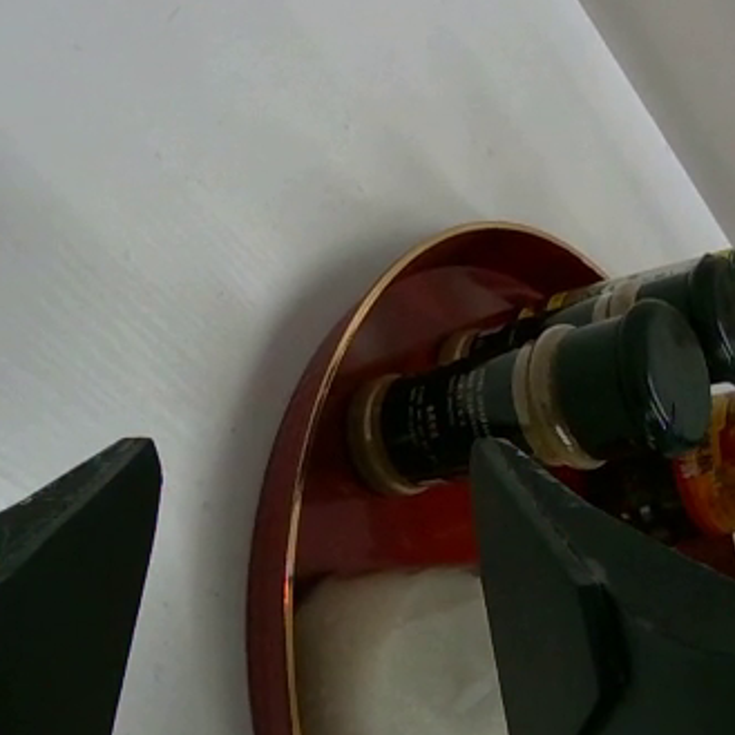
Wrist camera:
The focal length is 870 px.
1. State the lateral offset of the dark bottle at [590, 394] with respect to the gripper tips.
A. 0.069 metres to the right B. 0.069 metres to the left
A.
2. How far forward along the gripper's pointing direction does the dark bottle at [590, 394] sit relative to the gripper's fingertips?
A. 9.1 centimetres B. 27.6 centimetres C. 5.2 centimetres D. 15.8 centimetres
C.
